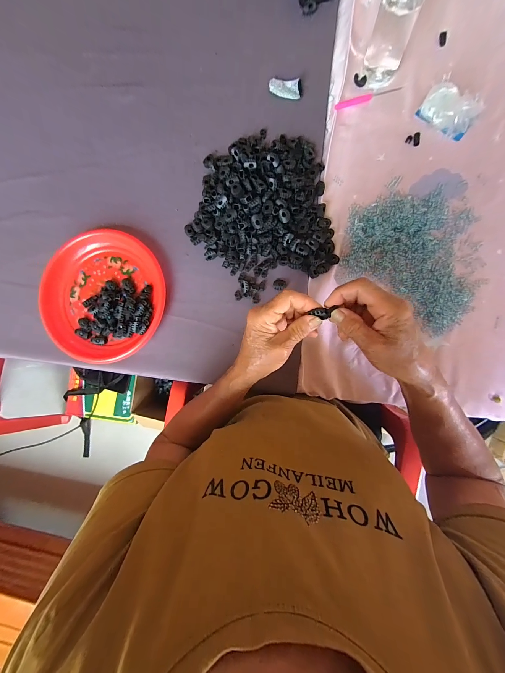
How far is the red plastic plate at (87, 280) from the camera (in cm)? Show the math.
Endpoints: (102, 229), (102, 364)
Real span: about 23.6 cm
Apparent span = 364 - 229 = 135 px
Focal length: about 250 px
Distance from the camera = focal length * real span / apparent span = 250 * 23.6 / 135 = 43.7 cm
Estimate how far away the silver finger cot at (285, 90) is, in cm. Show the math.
Endpoints: (268, 89), (302, 89)
Real span: about 5.8 cm
Apparent span = 302 - 268 = 34 px
Distance from the camera = focal length * real span / apparent span = 250 * 5.8 / 34 = 42.6 cm
